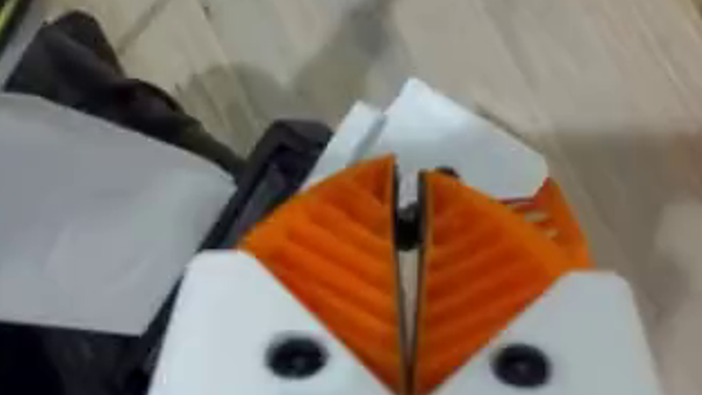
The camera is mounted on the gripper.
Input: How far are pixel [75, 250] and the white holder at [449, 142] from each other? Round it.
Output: 11cm
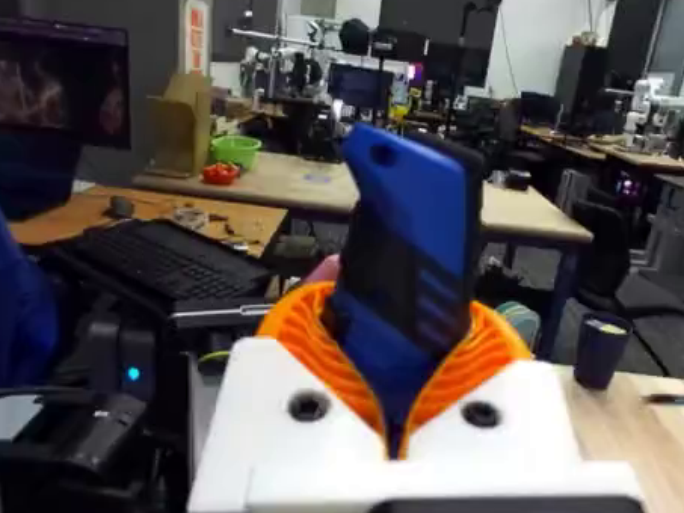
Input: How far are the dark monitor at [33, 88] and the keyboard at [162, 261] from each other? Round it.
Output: 107cm
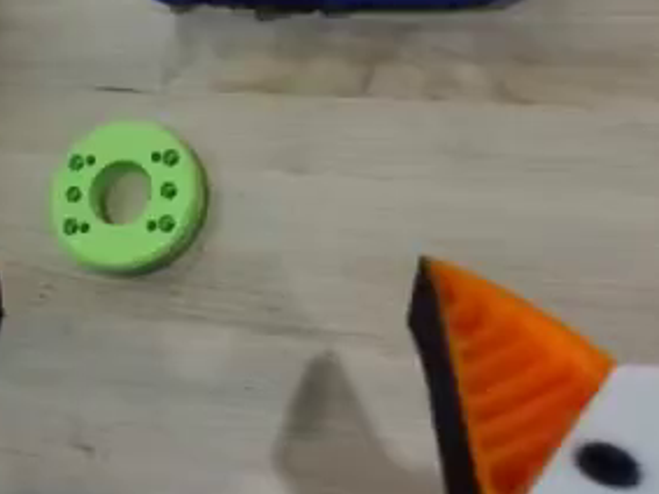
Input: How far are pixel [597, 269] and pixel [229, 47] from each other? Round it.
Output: 23cm
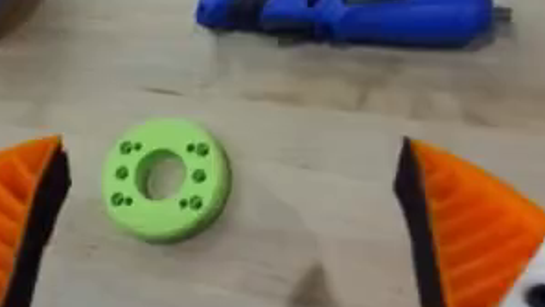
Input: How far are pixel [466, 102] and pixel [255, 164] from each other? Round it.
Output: 15cm
